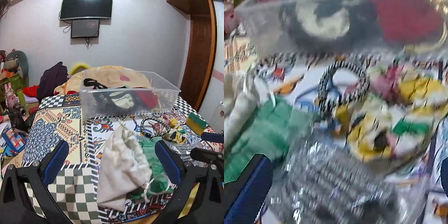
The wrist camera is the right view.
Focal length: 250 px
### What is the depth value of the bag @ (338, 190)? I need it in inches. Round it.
Somewhere near 5 inches.

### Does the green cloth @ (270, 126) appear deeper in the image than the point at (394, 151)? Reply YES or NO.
YES.

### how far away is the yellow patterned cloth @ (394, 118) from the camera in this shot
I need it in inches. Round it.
Close to 7 inches.

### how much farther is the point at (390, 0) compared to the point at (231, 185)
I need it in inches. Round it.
Close to 4 inches.

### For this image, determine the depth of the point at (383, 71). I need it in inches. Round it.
8 inches from the camera.

